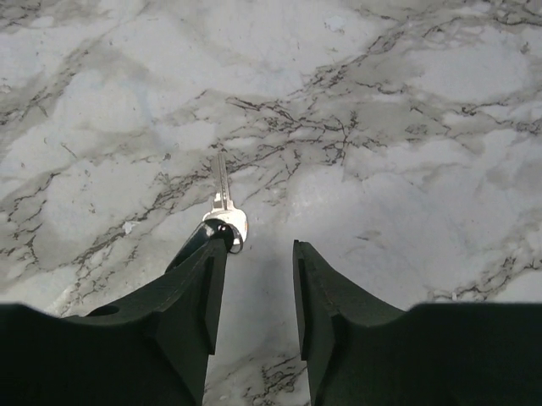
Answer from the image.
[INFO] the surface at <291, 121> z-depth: 19.8 centimeters
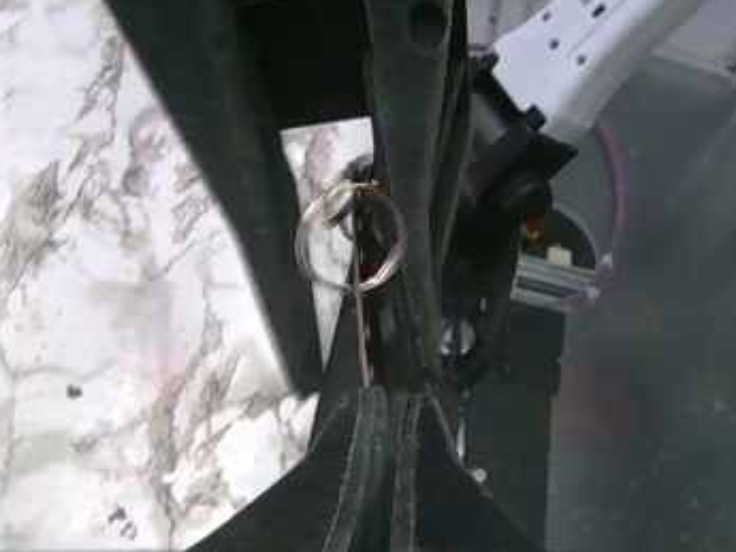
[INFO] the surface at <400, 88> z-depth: 16.3 centimeters
